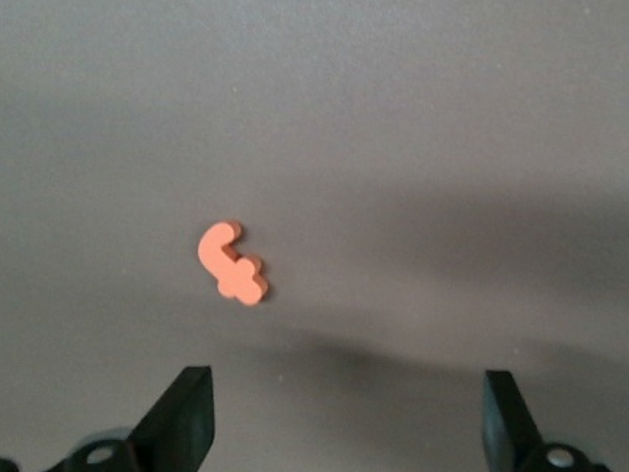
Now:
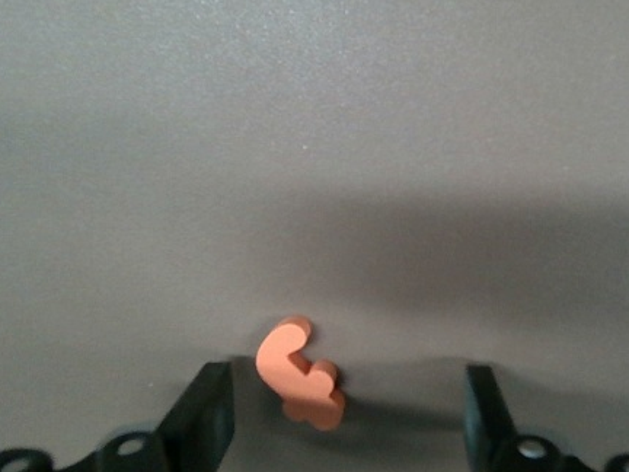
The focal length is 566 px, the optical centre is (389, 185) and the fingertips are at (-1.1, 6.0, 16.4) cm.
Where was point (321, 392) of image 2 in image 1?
[245, 275]
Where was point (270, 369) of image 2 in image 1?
[207, 256]
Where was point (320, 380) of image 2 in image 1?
[245, 266]
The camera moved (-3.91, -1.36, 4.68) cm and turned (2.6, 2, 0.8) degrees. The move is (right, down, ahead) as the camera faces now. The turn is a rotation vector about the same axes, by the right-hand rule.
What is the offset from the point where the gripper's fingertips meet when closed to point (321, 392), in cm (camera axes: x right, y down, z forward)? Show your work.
In image 1: (245, 275)
Lens distortion: small
With the camera's turn undone = (245, 275) rotated by (-2.6, -2, -0.8) degrees = (224, 305)
Disparity in x = 224 - 321 = -97 px
Pixels from centre = 224 - 389 = -165 px
Depth = (focal length · move right - pixels from centre · move ahead) / disparity = (566 · (-3.91) - (-165) · 4.68) / (-97) = (-2213.06 - (-772.2)) / (-97) = -1440.86 / (-97) = 14.9 cm
Right of the camera = (x - centre x) · depth / focal length = (321 - 389) · 14.9 / 566 = -1.8 cm
Down from the camera = (y - centre y) · depth / focal length = (392 - 185) · 14.9 / 566 = 5.4 cm
From the fingertips = (right, down, depth) - fingertips = (-1.8, 5.4, 14.9) - (-1.1, 6.0, 16.4) = (-0.7, -0.6, -1.5) cm
Between the fingers? yes
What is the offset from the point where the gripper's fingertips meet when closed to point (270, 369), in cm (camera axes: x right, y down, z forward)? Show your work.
In image 1: (207, 256)
Lens distortion: small
With the camera's turn undone = (207, 256) rotated by (-2.6, -2, -0.8) degrees = (185, 286)
Disparity in x = 185 - 270 = -85 px
Pixels from centre = 185 - 389 = -204 px
Depth = (focal length · move right - pixels from centre · move ahead) / disparity = (566 · (-3.91) - (-204) · 4.68) / (-85) = (-2213.06 - (-954.72)) / (-85) = -1258.34 / (-85) = 14.8 cm
Right of the camera = (x - centre x) · depth / focal length = (270 - 389) · 14.8 / 566 = -3.1 cm
Down from the camera = (y - centre y) · depth / focal length = (369 - 185) · 14.8 / 566 = 4.8 cm
From the fingertips = (right, down, depth) - fingertips = (-3.1, 4.8, 14.8) - (-1.1, 6.0, 16.4) = (-2.0, -1.2, -1.6) cm
Between the fingers? maybe
